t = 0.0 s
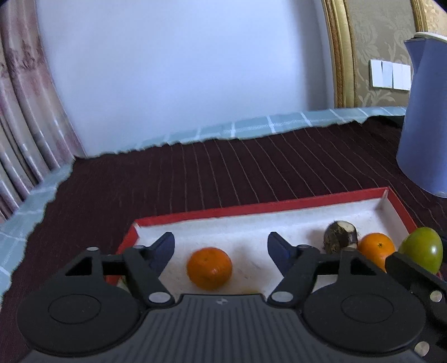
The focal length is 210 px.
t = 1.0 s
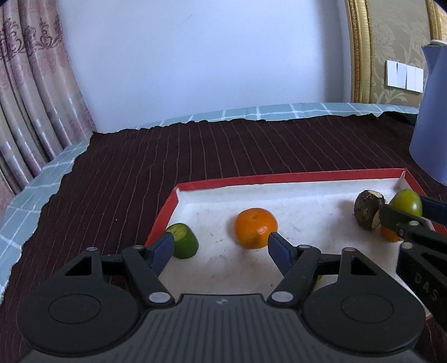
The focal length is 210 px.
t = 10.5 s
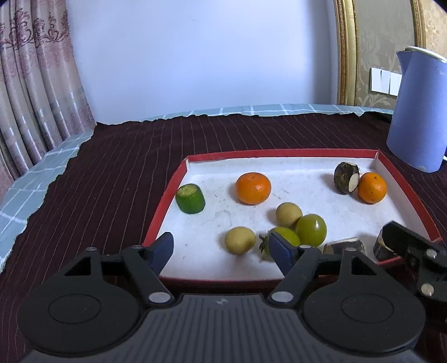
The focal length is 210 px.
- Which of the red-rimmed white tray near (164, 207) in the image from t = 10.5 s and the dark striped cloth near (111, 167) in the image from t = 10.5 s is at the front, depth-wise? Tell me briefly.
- The red-rimmed white tray, by the look of it.
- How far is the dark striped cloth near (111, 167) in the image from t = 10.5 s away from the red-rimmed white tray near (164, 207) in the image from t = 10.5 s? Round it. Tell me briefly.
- Estimated: 0.23 m.
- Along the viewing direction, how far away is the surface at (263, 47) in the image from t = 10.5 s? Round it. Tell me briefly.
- 0.66 m.
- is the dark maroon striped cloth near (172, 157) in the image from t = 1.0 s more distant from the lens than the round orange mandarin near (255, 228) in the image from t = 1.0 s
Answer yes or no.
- Yes.
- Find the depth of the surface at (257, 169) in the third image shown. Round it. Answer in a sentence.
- It's about 0.31 m away.
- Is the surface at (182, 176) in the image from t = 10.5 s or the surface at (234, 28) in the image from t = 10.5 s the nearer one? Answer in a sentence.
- The surface at (182, 176) in the image from t = 10.5 s is closer.
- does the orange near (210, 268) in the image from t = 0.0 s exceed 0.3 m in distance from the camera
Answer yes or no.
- No.
